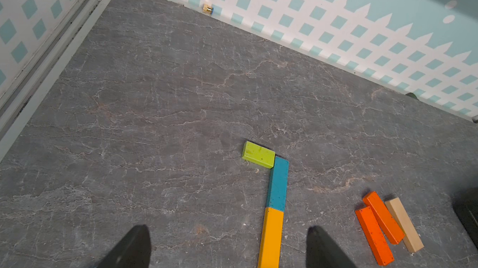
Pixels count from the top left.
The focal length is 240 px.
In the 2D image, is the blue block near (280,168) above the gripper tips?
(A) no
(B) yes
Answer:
B
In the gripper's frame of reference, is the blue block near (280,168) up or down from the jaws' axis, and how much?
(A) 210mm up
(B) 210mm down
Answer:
B
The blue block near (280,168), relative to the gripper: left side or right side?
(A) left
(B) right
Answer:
B
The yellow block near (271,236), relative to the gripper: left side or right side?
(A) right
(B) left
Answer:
A
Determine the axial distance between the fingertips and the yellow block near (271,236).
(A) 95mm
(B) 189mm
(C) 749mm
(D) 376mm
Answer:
B
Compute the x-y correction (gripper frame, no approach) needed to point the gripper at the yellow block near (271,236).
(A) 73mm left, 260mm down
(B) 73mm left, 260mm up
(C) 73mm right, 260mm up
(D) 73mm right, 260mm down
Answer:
D
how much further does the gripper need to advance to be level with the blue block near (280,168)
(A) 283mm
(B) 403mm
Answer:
A
